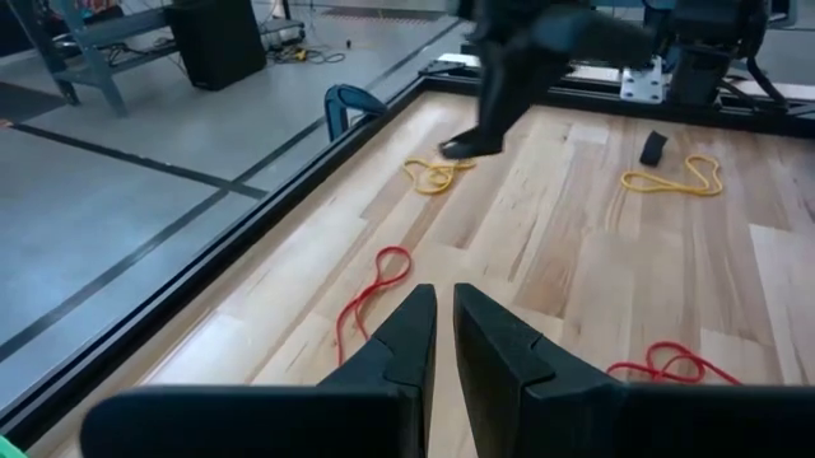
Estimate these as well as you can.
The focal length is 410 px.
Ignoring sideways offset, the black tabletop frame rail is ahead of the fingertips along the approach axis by 4 inches.
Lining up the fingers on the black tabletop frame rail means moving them 9 inches left and 5 inches down.
